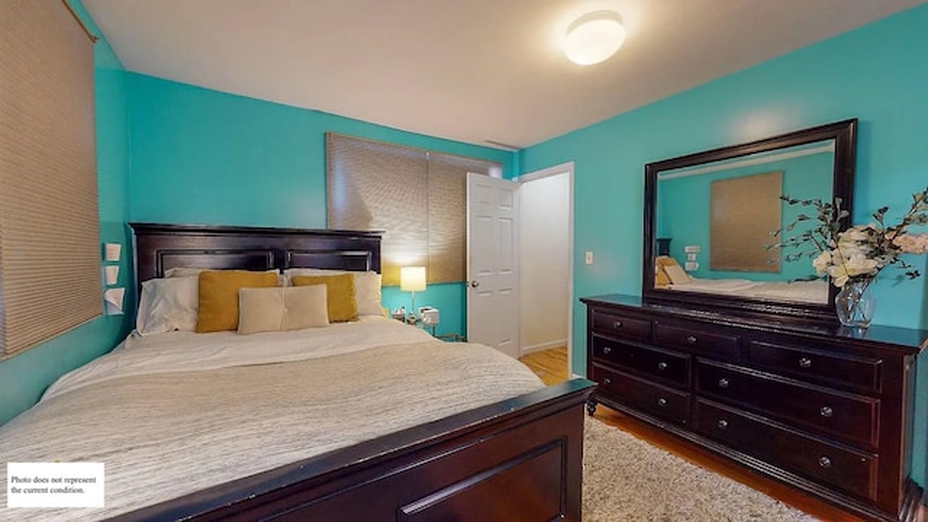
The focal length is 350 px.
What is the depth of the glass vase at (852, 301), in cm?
177.9
